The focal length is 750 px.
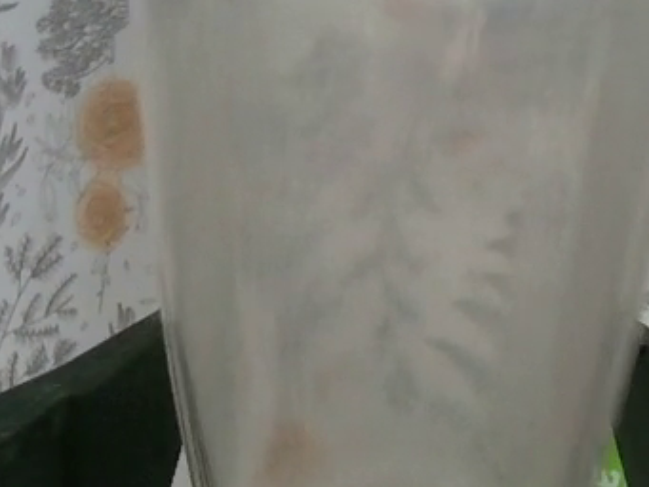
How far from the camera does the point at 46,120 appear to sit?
1.198 feet

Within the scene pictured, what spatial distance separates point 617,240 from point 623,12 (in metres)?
0.083

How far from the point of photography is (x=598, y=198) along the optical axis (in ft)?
0.851

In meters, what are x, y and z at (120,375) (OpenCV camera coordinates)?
(-0.031, 0.020, 0.116)

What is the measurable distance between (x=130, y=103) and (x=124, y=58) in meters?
0.022

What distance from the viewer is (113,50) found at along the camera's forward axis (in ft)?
1.155

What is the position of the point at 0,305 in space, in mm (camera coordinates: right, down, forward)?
(-156, 30, 374)

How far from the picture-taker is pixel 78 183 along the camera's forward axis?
0.358 m

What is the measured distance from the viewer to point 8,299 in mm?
372

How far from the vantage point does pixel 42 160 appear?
366 millimetres

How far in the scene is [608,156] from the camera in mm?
259

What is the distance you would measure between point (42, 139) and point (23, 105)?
2.1cm

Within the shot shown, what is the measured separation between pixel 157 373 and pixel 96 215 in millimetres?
237

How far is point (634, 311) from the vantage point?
0.875 ft

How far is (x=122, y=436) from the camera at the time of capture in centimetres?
11.7

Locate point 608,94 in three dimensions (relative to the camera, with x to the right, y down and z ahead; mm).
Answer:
(102, -54, 259)
